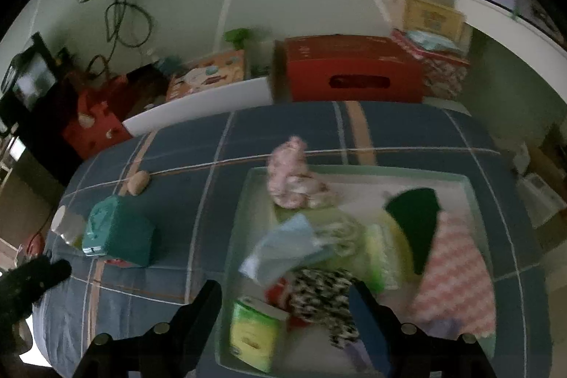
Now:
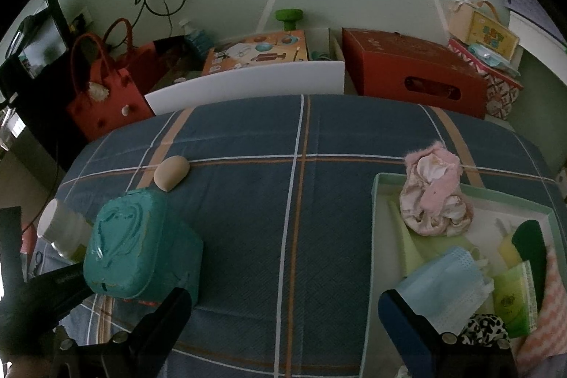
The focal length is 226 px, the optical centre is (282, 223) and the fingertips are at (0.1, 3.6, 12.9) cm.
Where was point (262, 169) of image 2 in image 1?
[193, 174]
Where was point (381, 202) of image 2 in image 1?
[261, 188]
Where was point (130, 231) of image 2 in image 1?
[105, 218]
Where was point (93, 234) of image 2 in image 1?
[87, 224]
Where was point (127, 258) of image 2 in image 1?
[103, 232]
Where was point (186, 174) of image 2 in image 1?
[147, 183]
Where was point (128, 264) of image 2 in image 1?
[103, 236]
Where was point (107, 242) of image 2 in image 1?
[95, 225]
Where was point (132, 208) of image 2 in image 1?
[107, 206]
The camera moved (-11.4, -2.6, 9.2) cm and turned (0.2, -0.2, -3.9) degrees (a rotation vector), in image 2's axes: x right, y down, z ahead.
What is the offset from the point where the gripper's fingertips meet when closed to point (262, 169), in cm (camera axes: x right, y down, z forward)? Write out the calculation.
Same point in image 1: (193, 174)
Lens distortion: too large to triangulate
Estimated depth ≈ 24.5 cm
Right of the camera ≈ -2.3 cm
Down from the camera ≈ -6.1 cm
From the fingertips = (right, down, depth) − fingertips = (-2.3, -6.1, 24.5) − (0.1, 3.6, 12.9) = (-2.4, -9.7, 11.6) cm
If I closed now, would that point be between the fingertips? no
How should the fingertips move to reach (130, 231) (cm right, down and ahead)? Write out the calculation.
Same point in image 1: (105, 218)
Lens distortion: too large to triangulate
Estimated depth ≈ 12.7 cm
Right of the camera ≈ -10.2 cm
Down from the camera ≈ 0.5 cm
From the fingertips = (right, down, depth) − fingertips = (-10.2, 0.5, 12.7) − (0.1, 3.6, 12.9) = (-10.3, -3.1, -0.2) cm
If I closed now, would that point be between the fingertips? no
